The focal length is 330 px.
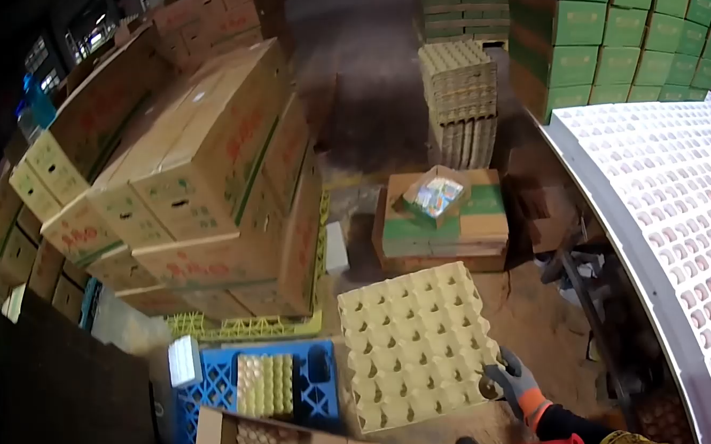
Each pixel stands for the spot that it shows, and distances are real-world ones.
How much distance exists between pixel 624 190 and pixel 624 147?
0.221 m

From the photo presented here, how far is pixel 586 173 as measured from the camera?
0.848 meters

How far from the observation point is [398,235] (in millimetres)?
1349

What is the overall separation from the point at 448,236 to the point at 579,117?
0.703 m

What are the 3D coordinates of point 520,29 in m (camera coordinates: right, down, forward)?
(0.540, -0.705, 0.920)

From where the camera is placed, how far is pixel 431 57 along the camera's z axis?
139.9 cm

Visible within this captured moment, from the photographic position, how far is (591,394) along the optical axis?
1.071 m

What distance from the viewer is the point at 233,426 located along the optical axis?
120.9cm

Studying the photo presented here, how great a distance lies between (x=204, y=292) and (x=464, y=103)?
1539 mm

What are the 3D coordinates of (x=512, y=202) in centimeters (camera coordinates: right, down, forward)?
(78.1, -10.4, 152.3)

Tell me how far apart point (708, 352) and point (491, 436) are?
0.991 meters

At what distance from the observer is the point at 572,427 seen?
3.522 feet

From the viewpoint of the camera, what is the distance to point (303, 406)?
51.67 inches

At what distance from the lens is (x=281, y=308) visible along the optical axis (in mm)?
1537

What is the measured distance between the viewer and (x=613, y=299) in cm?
123.2

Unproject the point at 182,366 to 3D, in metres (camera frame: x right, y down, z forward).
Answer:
(-1.014, 0.764, 1.525)

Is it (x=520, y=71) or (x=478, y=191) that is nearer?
(x=520, y=71)

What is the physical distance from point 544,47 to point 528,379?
967mm

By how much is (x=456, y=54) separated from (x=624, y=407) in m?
1.717
